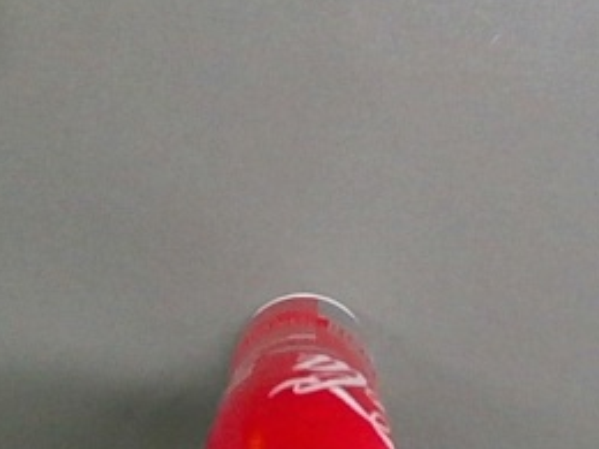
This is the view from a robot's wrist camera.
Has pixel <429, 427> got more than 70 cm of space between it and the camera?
No.
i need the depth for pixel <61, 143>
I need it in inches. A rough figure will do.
Looks like 13 in.
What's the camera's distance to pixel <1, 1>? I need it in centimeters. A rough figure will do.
32 cm from the camera.
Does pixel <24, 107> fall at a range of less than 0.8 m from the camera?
Yes.
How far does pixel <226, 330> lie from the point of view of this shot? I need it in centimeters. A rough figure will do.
Roughly 34 cm.
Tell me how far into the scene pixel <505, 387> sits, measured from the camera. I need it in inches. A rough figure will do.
Close to 13 in.
